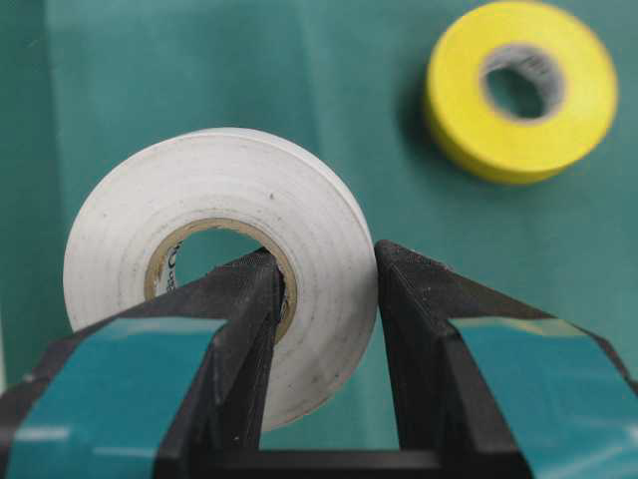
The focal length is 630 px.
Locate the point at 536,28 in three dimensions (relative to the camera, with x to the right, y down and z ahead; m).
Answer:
(0.094, -0.085, 0.260)

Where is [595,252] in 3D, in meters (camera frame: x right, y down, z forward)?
(0.119, 0.007, 0.262)

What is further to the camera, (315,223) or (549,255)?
(549,255)

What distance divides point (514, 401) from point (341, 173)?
0.640 feet

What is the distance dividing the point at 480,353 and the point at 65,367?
2.17 inches

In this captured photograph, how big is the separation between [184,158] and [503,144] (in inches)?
6.16

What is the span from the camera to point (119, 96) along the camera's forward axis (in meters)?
0.267

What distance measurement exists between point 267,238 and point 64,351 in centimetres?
5.9

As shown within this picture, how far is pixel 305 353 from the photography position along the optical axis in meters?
0.143

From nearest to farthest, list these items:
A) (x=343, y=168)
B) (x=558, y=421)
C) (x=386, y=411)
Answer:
(x=558, y=421) → (x=386, y=411) → (x=343, y=168)

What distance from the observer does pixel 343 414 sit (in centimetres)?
24.4

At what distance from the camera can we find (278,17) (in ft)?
0.915

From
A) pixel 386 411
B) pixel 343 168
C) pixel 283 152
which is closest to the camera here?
pixel 283 152

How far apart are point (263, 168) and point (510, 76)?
0.183 metres

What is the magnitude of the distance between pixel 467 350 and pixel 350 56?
210 millimetres

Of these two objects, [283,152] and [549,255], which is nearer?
[283,152]

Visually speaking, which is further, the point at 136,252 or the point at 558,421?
the point at 136,252

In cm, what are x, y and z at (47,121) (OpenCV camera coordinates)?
(-10.9, -4.7, 26.3)

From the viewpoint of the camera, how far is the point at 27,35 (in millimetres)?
271

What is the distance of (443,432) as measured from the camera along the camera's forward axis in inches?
3.40

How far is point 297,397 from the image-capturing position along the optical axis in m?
0.146

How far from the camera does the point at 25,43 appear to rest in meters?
0.270

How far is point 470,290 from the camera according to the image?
0.109 m
